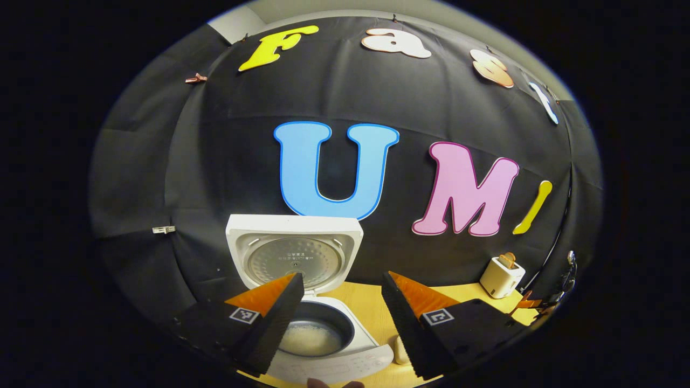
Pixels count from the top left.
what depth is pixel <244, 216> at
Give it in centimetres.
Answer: approx. 24.6cm
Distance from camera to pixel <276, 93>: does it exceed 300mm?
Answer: yep
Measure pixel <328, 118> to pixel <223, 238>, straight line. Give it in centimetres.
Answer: approx. 65.0cm
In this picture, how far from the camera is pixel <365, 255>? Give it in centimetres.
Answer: approx. 53.2cm
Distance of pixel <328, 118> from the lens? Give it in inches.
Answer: approx. 16.7in
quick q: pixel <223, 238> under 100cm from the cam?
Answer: yep
